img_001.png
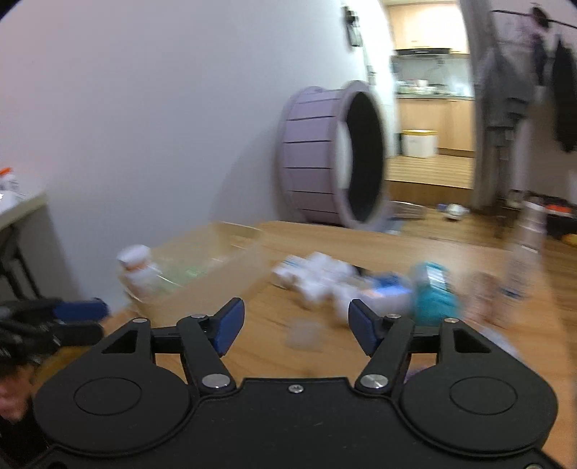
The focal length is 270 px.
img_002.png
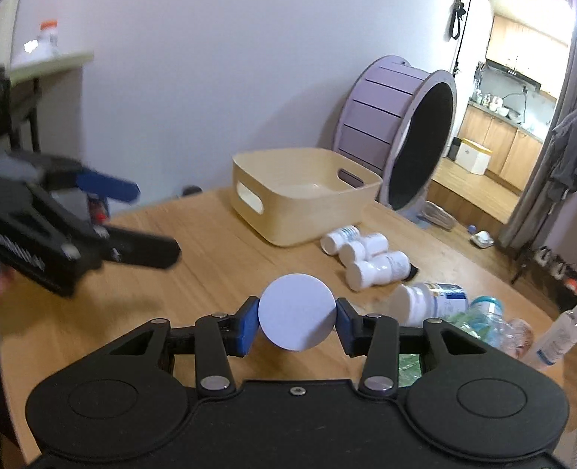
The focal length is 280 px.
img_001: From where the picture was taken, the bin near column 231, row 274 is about 0.32 m away.
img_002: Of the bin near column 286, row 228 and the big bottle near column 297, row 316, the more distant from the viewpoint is the bin.
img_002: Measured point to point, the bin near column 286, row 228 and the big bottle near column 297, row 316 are 0.18 m apart.
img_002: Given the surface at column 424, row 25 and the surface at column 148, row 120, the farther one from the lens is the surface at column 424, row 25.
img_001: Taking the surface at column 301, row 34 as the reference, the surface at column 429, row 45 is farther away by 1.22 m.
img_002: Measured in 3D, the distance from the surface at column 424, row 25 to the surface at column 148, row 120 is 1.72 m.
